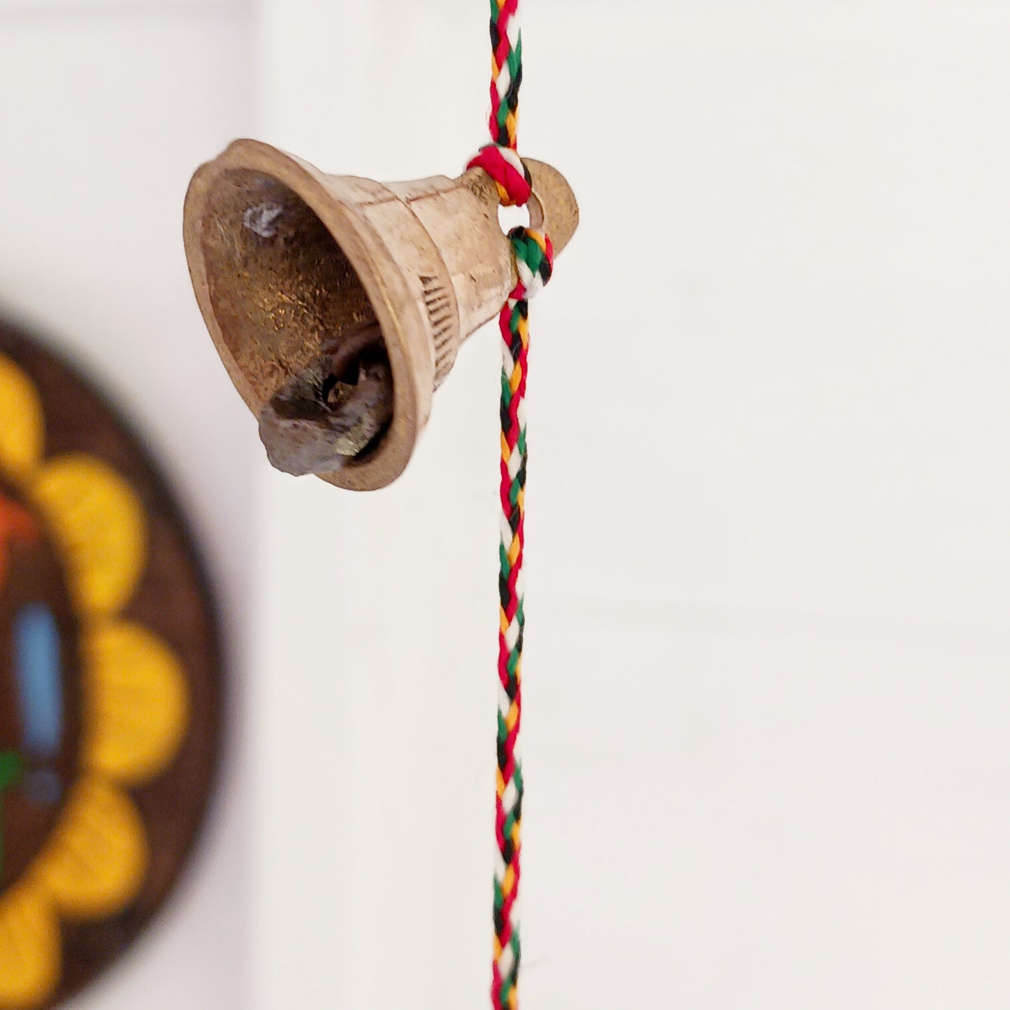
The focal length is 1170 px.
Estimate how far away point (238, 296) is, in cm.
14.0
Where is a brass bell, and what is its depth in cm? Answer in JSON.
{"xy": [347, 298], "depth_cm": 14.5}
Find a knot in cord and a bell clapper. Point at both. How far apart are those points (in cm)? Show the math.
Knot in cord: pixel (519, 236), depth ≈ 14.6 cm
Bell clapper: pixel (330, 407), depth ≈ 13.8 cm
Offset in the image plane ≈ 3.1 cm
Depth offset = 14.6 - 13.8 = 0.8 cm
Total distance = √(offset in the image plane² + depth offset²) = √(3.1² + 0.8²) = 3.2 cm
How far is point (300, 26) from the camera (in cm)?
21.1
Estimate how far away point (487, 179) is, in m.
0.15
